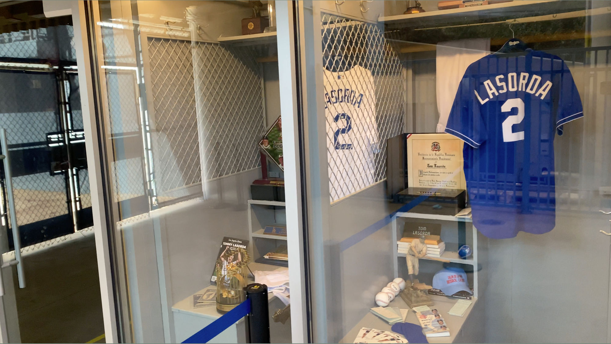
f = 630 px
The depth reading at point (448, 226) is 260cm.
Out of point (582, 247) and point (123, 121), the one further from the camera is point (123, 121).
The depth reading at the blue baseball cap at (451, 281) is 262cm.
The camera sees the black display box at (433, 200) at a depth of 261cm.
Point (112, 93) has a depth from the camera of 337cm.
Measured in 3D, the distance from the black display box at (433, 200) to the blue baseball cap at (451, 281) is 34cm.
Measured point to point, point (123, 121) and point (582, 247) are 233cm apart.
